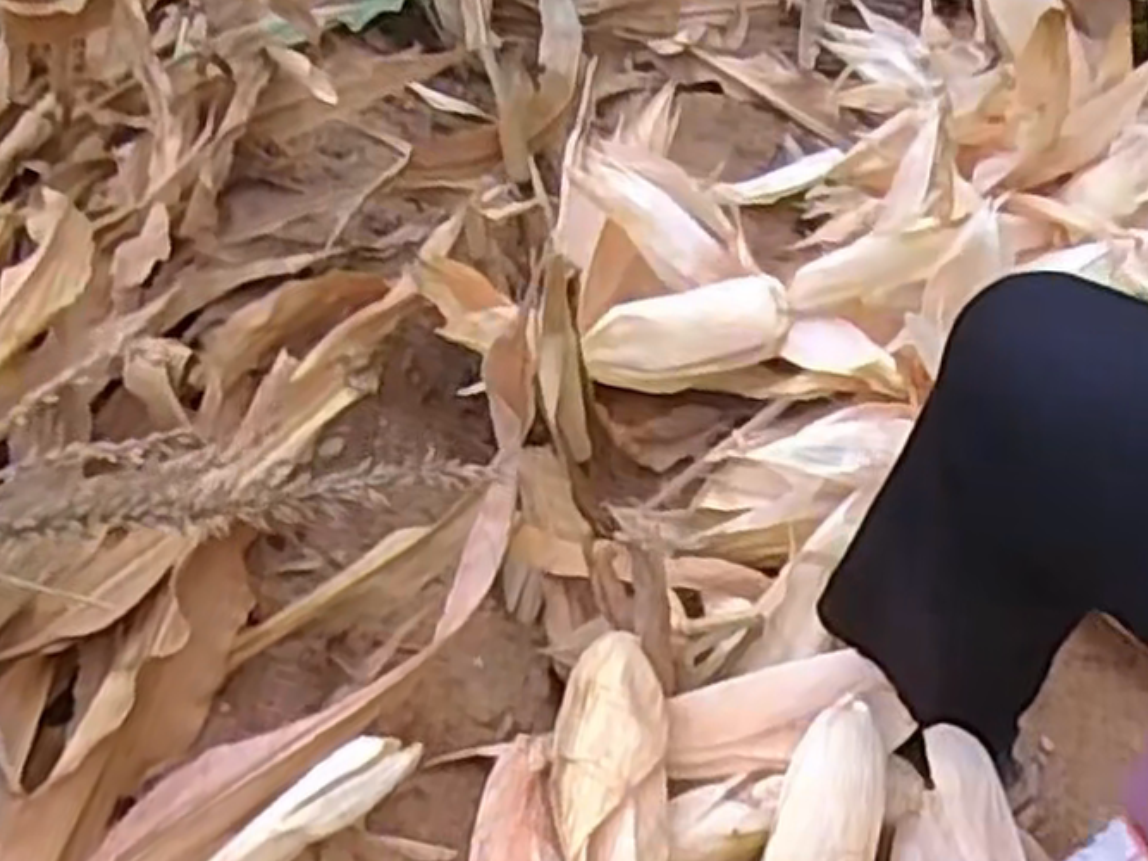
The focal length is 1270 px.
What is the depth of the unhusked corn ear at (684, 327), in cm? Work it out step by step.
Edge pixels: (584, 362), (787, 317)
Physical size ≈ 18.1 cm
Size in pixels = √((787 − 584)² + (362 − 317)²) = 208 px
Depth = focal length × physical size ÷ size in pixels = 1270 × 18.1 ÷ 208 = 110.5 cm
